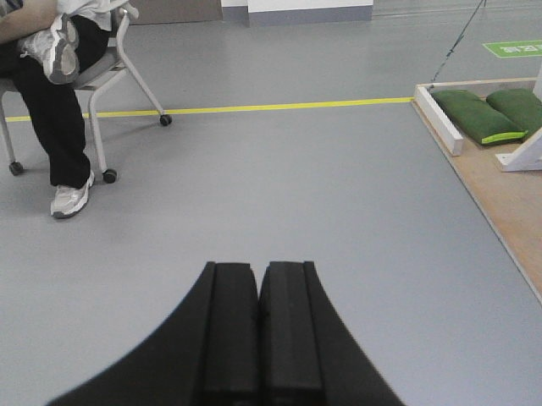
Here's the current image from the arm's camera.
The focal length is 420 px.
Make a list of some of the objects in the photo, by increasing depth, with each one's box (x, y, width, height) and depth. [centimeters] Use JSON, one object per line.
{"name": "white sneaker", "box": [18, 14, 62, 71], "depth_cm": 130.3}
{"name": "wooden platform", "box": [413, 102, 129, 201], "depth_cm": 145.5}
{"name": "white sneaker", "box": [51, 171, 44, 48], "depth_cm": 156.8}
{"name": "gray rolling chair", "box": [0, 0, 172, 183], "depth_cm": 176.1}
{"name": "green cushion", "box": [432, 90, 95, 55], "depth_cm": 177.5}
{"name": "green cushion", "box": [486, 89, 56, 48], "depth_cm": 183.3}

